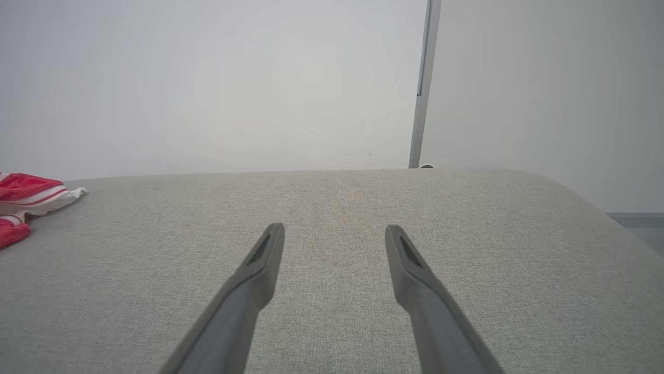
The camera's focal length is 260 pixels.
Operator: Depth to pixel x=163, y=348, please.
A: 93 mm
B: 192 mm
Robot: B
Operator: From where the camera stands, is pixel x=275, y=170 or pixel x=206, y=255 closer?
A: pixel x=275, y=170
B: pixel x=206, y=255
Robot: B
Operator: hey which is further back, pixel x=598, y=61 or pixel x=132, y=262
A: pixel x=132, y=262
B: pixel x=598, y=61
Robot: B
